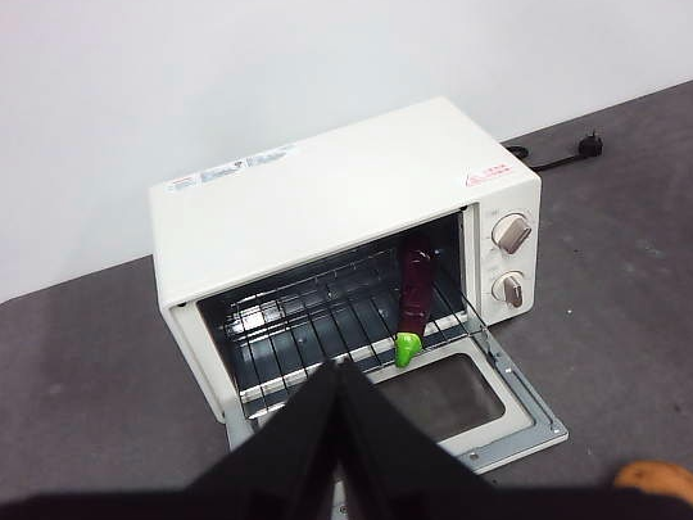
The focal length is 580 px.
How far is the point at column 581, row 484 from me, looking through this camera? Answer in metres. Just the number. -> 0.530
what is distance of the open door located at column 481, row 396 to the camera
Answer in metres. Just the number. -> 0.616
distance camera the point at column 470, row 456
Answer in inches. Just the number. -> 21.4
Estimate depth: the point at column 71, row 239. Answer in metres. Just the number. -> 0.852
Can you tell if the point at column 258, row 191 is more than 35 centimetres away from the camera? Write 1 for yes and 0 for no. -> 1
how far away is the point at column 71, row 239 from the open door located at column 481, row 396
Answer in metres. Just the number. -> 0.620
